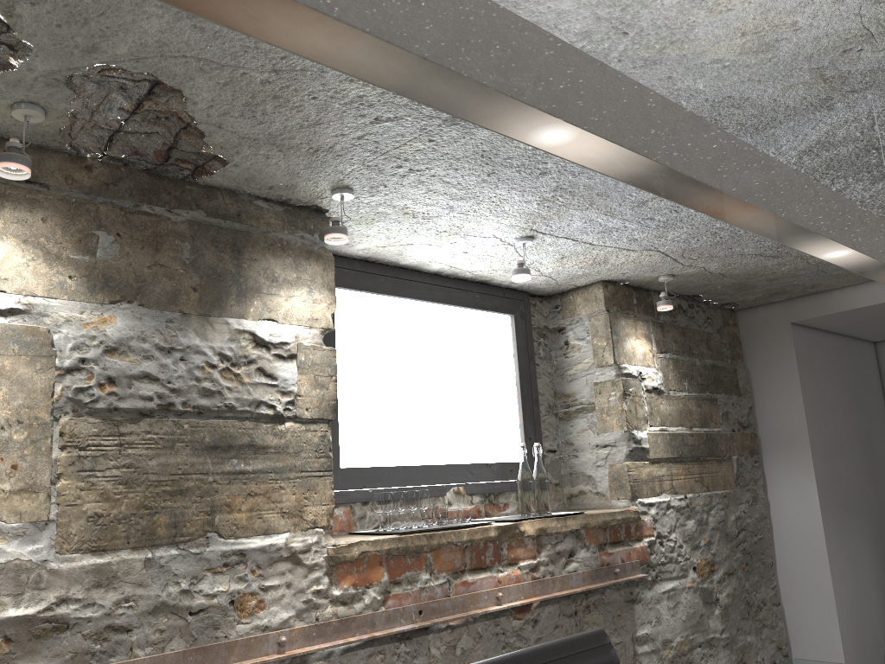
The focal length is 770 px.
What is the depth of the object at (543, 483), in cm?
319.1
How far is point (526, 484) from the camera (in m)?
3.091
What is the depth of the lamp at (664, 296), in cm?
370.0
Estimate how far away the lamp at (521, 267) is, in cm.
299.6
